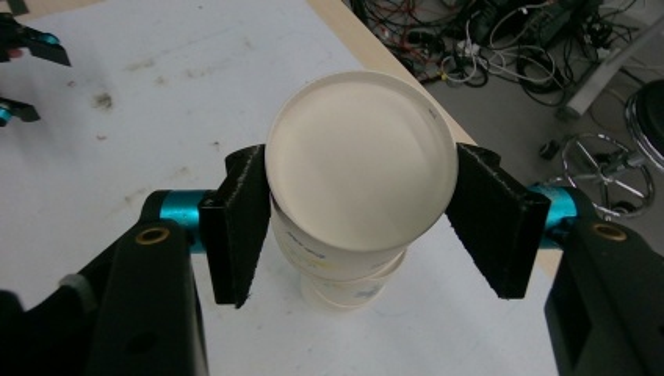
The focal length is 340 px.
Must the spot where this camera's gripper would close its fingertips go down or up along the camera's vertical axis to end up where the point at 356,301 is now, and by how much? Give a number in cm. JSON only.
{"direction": "down", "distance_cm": 8.4}

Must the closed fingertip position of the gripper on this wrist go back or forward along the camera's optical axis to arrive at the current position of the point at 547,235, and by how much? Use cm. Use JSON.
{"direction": "back", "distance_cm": 3.2}

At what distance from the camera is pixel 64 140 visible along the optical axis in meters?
0.406

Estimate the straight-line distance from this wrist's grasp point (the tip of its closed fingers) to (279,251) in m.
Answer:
0.285

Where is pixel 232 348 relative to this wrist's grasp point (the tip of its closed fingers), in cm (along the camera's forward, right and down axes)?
(22.6, -10.8, 15.4)

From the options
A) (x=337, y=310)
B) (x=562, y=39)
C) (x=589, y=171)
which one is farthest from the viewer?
(x=562, y=39)

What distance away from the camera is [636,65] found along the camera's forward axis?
1.588m

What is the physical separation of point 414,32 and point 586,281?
1.621 m

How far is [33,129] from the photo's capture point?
0.407 meters

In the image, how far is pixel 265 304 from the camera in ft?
1.176

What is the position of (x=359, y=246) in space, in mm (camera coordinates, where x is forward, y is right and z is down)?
(95, 8, 17)

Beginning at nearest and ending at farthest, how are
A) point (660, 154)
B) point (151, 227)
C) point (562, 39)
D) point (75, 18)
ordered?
point (151, 227)
point (75, 18)
point (660, 154)
point (562, 39)

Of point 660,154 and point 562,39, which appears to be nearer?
point 660,154

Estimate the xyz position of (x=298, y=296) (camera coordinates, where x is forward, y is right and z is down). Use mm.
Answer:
(365, -36, 118)

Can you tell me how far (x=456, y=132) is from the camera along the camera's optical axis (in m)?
0.499

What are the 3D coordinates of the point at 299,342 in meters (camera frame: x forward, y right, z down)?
(0.348, -0.032, 0.159)

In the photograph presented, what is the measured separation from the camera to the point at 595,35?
1.570 meters

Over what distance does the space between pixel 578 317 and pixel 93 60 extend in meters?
0.575

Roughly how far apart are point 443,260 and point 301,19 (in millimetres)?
420

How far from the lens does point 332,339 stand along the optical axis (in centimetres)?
35.3

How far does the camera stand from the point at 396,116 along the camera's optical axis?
0.363ft

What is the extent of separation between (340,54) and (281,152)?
45.8 centimetres

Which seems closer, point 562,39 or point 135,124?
point 135,124

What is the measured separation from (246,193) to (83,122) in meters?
0.446

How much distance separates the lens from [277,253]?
38.2 cm

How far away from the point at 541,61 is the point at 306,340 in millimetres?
1650
